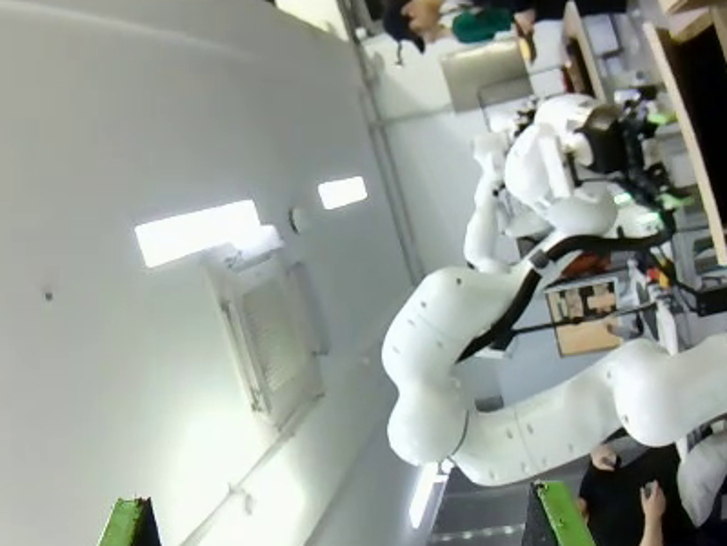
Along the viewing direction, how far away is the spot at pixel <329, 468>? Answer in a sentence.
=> It's 3.64m away.
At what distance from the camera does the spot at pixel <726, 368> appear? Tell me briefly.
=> Roughly 0.81m from the viewpoint.
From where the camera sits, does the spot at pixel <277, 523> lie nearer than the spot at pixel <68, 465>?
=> Nope
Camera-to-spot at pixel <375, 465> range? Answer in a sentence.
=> It's 4.36m away.
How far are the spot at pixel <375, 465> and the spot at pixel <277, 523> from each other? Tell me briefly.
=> Looks like 1.49m.
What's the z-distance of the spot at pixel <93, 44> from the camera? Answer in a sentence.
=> It's 2.47m away.
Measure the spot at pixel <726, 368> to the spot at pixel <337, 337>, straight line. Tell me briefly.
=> Around 3.48m, point to point.
